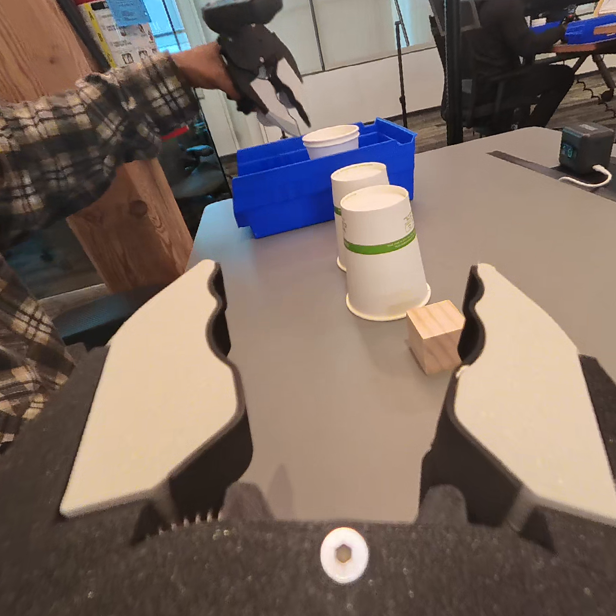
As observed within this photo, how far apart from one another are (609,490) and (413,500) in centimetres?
19.2

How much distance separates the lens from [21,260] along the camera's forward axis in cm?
313.4

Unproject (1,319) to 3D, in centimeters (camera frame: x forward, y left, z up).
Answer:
(43.2, 30.8, -1.0)

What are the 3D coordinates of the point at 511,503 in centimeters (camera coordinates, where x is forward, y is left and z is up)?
(6.1, -3.3, -3.1)

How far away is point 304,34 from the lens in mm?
4467

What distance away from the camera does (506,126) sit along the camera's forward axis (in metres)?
2.366

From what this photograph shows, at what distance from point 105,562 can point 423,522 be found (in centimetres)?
4.4

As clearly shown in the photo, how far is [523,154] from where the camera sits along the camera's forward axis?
0.671m

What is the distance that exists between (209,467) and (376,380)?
0.842 feet

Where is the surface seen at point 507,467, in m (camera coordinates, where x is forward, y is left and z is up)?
(0.062, -0.034, -0.026)

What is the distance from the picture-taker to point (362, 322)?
0.379 metres

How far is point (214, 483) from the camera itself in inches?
2.86

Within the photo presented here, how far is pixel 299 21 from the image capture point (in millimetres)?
4398

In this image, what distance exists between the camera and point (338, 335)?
1.218 ft

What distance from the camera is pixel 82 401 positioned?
80 millimetres
